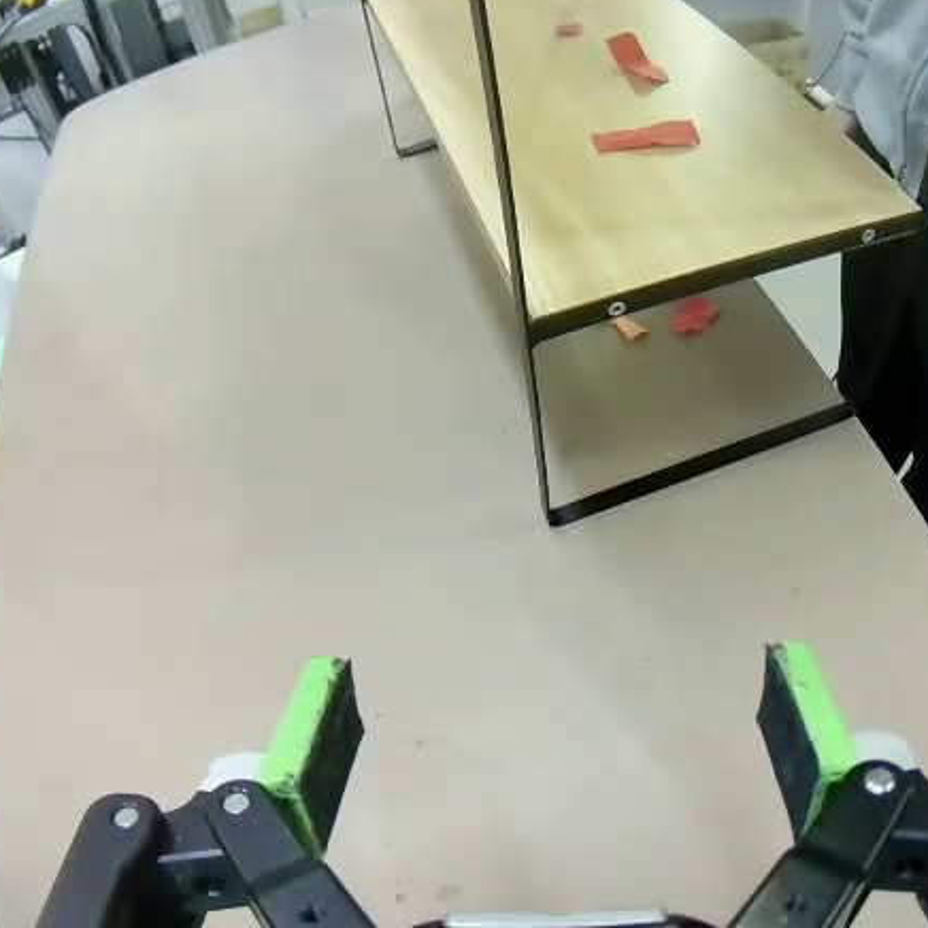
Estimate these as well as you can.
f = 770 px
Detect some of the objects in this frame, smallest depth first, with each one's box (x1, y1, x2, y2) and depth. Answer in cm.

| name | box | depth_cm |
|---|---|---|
| orange piece | [592, 119, 700, 153] | 36.2 |
| orange piece | [607, 32, 668, 85] | 42.5 |
| cardboard box | [724, 17, 809, 94] | 206.3 |

